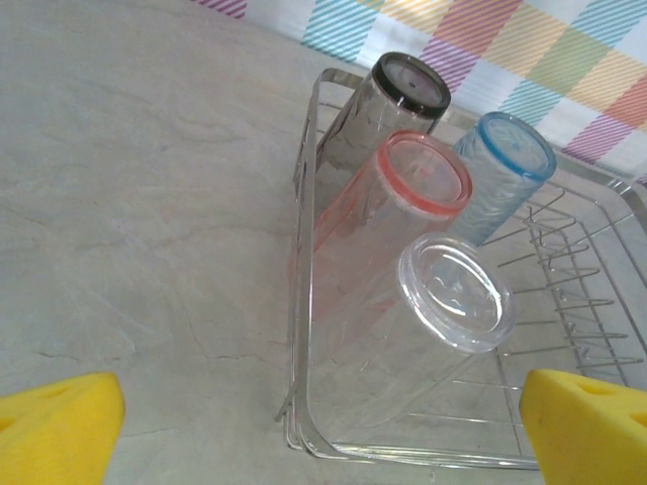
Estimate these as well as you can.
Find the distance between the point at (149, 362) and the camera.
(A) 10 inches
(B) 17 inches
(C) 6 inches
A
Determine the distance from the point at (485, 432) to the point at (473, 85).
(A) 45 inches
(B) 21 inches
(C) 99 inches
B
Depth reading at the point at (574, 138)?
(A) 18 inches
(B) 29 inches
B
